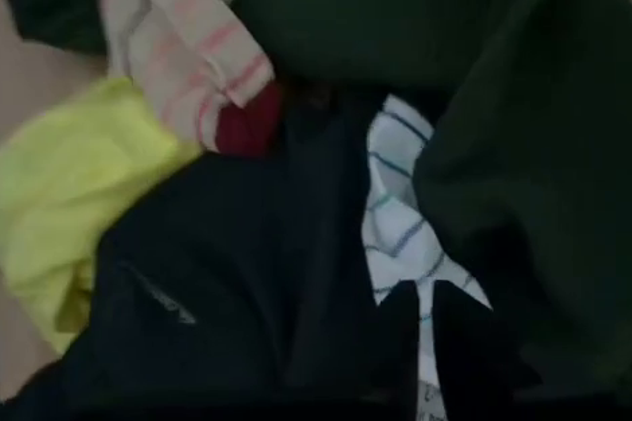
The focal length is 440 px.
1. I want to know the distance between the gripper fingertips and the dark green garment seen at <557, 179>. Reply in plain English.
The dark green garment seen at <557, 179> sits 103 mm from the gripper's fingertips.
